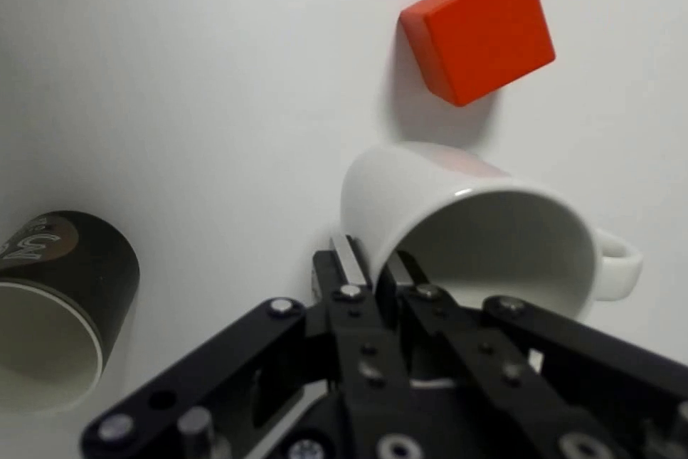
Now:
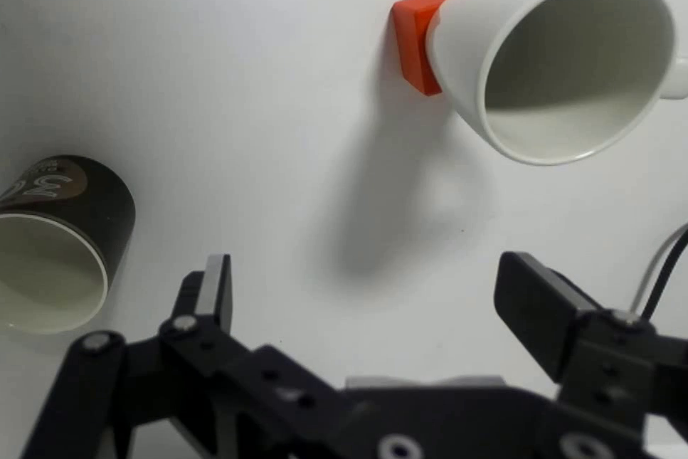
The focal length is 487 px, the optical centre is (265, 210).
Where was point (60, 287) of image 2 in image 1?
[56, 359]
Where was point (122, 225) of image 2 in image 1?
[124, 287]
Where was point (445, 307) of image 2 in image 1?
hidden
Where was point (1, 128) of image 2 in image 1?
out of view
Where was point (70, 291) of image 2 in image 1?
[68, 363]
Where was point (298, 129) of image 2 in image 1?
[310, 161]
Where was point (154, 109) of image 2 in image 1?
[147, 152]
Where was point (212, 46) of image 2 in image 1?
[205, 78]
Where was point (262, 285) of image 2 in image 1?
hidden
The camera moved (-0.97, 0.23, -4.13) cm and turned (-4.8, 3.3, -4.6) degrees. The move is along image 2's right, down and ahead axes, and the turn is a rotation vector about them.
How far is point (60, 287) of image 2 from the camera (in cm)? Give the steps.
Same point in image 1: (56, 359)
Lens distortion: small
Without the rotation = (56, 359) rotated by (4.8, -3.3, 4.6) degrees = (17, 301)
Parallax in x = 17 - 60 = -43 px
Pixels from centre = 17 - 265 = -248 px
Depth = (focal length · move right - pixels from centre · move ahead) / parallax = (487 · (-0.97) - (-248) · (-4.13)) / (-43) = (-472.39 - 1024.24) / (-43) = -1496.63 / (-43) = 34.8 cm
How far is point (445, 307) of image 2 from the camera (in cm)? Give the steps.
Same point in image 1: hidden, so can't triangulate
Depth by eye ≈ 42.8 cm
